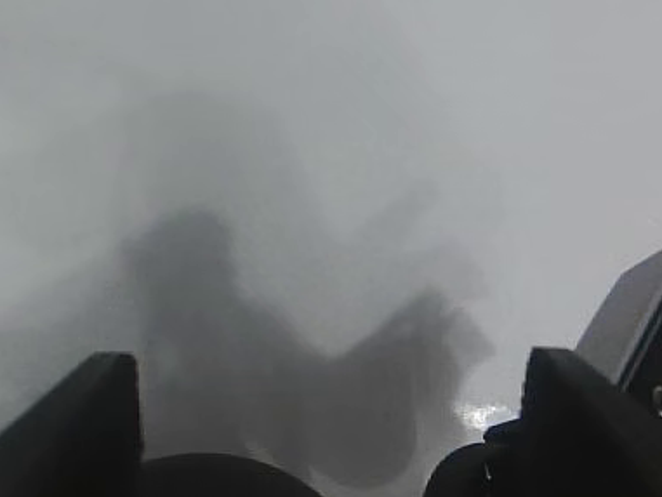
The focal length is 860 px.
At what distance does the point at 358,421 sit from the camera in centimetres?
36.7

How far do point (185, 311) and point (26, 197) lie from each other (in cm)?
7.6

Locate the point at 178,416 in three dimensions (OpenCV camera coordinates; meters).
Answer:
(-0.060, 0.065, 0.341)

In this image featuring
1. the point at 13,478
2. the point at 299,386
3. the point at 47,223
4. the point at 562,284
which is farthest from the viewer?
the point at 562,284

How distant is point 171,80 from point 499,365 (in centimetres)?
19.3

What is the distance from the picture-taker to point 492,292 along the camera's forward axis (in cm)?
39.7

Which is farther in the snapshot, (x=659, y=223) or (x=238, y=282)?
(x=659, y=223)

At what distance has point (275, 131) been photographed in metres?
0.370

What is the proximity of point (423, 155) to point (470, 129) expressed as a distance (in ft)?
0.095

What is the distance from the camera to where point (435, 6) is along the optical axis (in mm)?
405

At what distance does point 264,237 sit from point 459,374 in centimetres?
10.7

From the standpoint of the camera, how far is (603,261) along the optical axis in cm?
42.0

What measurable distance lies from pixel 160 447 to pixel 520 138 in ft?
0.713

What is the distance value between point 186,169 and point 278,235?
48 millimetres

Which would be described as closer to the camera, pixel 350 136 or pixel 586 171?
pixel 350 136

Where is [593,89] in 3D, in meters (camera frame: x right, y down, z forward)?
(0.133, -0.080, 0.431)

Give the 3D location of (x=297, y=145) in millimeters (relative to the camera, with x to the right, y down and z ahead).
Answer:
(-14, -45, 373)

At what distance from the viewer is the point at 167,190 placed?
351 mm

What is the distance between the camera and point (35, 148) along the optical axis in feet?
1.097

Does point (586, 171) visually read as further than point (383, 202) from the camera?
Yes

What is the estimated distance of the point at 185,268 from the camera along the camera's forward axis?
350 mm

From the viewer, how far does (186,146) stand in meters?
0.355

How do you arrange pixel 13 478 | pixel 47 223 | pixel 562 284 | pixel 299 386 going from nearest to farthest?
pixel 13 478
pixel 47 223
pixel 299 386
pixel 562 284
